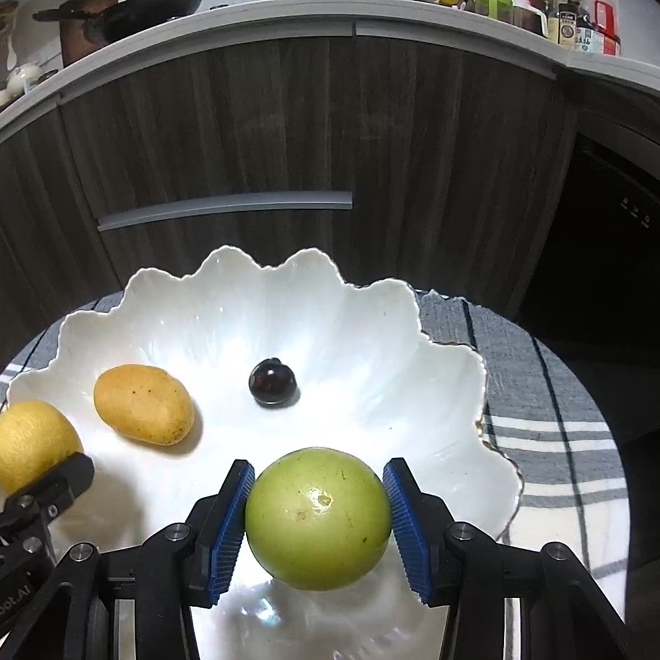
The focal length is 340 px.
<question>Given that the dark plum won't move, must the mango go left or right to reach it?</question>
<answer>right</answer>
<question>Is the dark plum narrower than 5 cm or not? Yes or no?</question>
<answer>Yes.</answer>
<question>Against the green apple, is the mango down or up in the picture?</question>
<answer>up</answer>
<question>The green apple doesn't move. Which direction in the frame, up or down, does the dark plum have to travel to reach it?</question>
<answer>down</answer>
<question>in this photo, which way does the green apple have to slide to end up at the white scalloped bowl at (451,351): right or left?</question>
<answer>right</answer>
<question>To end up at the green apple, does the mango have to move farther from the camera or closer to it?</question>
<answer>closer</answer>
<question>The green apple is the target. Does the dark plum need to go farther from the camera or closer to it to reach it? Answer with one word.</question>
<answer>closer</answer>
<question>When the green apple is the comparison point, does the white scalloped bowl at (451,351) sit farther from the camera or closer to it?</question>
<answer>farther</answer>
